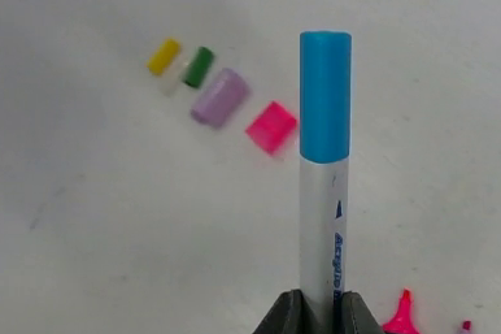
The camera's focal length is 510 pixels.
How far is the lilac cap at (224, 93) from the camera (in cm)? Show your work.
Physical size: about 4.2 cm
Opposite edges: (200, 122), (239, 76)
Size in the image = sqrt((239 - 200)^2 + (122 - 76)^2) = 60 px
Distance = focal length * physical size / size in the image = 510 * 4.2 / 60 = 35.7 cm
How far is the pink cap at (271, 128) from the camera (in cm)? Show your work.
Physical size: about 3.0 cm
Opposite edges: (257, 145), (287, 112)
Size in the image = sqrt((287 - 257)^2 + (145 - 112)^2) = 45 px
Distance = focal length * physical size / size in the image = 510 * 3.0 / 45 = 34.0 cm
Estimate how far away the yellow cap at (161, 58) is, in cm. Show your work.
Physical size: about 3.0 cm
Opposite edges: (151, 72), (175, 42)
Size in the image = sqrt((175 - 151)^2 + (72 - 42)^2) = 38 px
Distance = focal length * physical size / size in the image = 510 * 3.0 / 38 = 40.3 cm
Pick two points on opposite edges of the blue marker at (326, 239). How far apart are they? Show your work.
Physical size: about 1.1 cm
Opposite edges: (300, 239), (344, 239)
Size in the image = 344 - 300 = 44 px
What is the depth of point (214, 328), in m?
0.343
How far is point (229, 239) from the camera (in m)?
0.354
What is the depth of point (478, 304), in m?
0.305
